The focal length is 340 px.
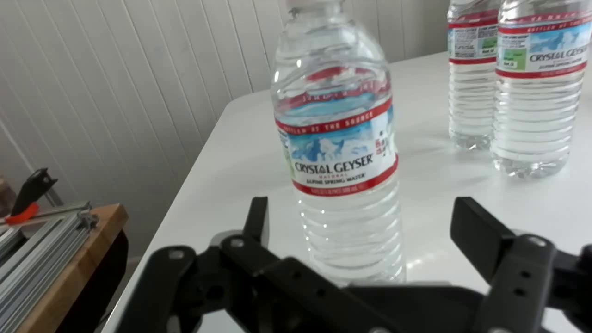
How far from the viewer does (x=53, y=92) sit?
1.246 metres

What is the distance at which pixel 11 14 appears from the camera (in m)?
1.130

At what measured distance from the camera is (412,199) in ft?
1.085

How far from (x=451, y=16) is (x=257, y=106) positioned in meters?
0.473

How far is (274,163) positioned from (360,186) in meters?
0.304

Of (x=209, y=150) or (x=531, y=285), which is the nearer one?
(x=531, y=285)

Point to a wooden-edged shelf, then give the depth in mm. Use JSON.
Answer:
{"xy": [70, 273], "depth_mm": 395}

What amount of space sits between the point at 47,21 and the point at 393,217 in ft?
4.625

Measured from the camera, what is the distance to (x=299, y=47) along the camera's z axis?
158 mm

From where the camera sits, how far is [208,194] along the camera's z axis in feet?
1.376

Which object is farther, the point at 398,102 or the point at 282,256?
the point at 398,102

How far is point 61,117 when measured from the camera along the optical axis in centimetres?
128.8

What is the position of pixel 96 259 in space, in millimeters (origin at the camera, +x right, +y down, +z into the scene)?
(-265, 120, 446)

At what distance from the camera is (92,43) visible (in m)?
1.183

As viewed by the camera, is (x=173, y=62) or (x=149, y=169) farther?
(x=149, y=169)

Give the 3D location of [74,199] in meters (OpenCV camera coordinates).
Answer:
(-0.950, 0.132, 1.444)

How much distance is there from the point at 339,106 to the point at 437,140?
1.051ft

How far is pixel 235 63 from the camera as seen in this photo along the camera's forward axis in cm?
124.1

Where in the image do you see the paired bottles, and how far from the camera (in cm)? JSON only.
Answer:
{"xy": [538, 92], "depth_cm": 28.1}
